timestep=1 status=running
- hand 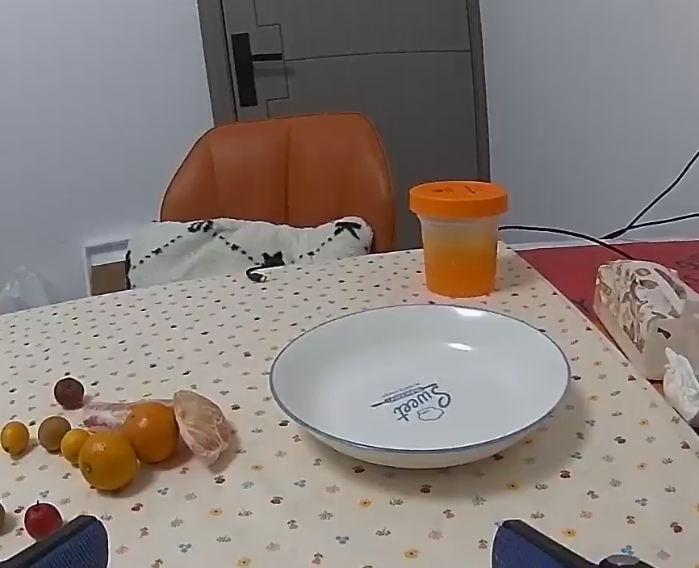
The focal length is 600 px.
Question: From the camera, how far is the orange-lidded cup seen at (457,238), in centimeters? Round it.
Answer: I'd estimate 60 cm.

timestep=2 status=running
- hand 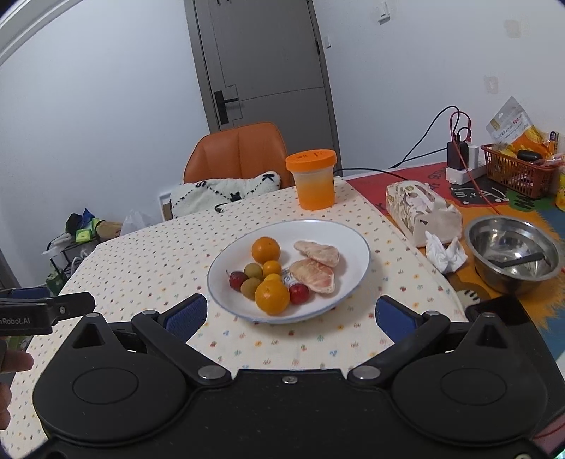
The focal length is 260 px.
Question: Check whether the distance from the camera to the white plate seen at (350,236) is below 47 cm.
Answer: yes

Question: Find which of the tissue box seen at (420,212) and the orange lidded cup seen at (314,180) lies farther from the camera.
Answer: I think the orange lidded cup.

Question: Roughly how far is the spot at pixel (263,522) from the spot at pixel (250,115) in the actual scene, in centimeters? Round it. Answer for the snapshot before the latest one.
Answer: 165 cm or so.

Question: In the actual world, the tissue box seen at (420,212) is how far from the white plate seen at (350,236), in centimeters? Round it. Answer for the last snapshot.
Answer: About 11 cm.

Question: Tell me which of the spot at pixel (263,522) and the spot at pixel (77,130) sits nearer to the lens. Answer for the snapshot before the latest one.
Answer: The spot at pixel (263,522).

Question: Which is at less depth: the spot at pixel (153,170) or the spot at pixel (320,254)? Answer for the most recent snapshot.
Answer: It's the spot at pixel (320,254).

